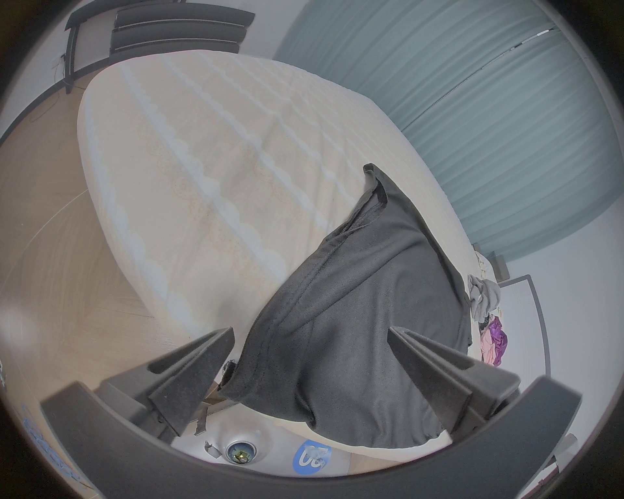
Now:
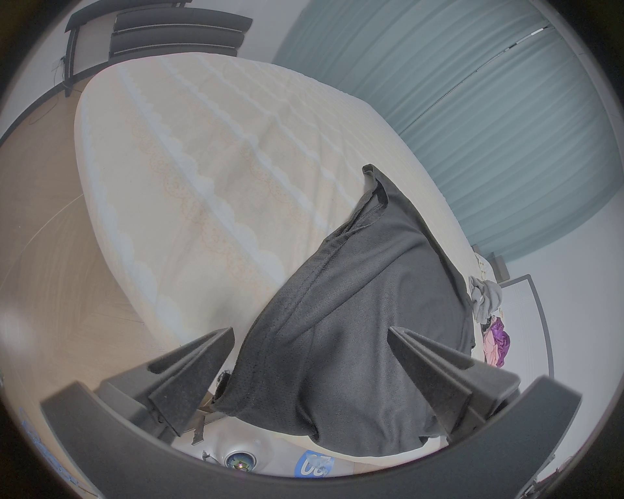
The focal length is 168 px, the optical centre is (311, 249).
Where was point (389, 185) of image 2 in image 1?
[389, 184]
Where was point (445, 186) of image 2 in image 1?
[447, 184]
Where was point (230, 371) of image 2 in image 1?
[236, 360]
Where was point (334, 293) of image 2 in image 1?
[332, 290]
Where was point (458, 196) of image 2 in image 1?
[460, 194]
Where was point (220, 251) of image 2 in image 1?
[226, 250]
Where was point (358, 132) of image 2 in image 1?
[360, 130]
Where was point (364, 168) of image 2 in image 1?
[364, 167]
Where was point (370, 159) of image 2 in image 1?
[370, 158]
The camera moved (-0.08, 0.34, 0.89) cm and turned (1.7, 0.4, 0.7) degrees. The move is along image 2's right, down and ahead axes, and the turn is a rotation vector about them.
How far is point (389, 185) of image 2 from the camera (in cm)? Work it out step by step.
In image 1: (389, 184)
Lens distortion: too large to triangulate
Estimated depth ≈ 29.3 cm
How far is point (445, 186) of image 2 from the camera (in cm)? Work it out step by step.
In image 1: (447, 184)
Lens distortion: too large to triangulate
Estimated depth ≈ 119.9 cm
